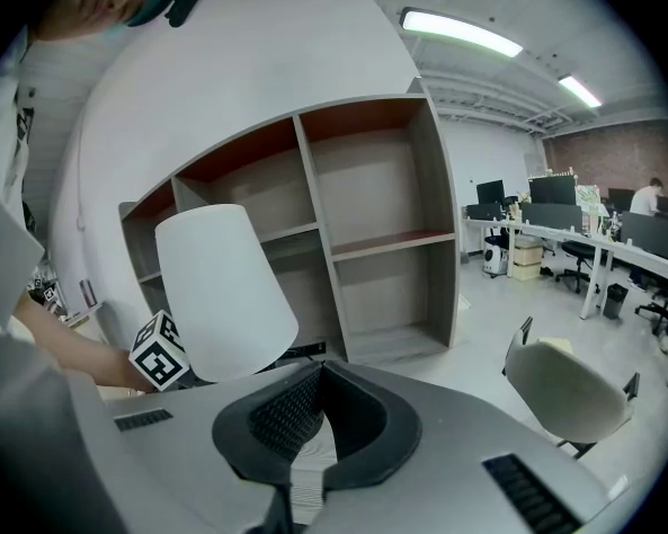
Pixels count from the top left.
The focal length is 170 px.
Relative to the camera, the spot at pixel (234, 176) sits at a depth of 414 millimeters.
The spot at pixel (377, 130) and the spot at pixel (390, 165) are 99 millimeters apart.
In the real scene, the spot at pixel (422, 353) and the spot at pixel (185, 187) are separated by 750 millimeters, point to point.
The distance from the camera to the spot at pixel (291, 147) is 381 millimeters.
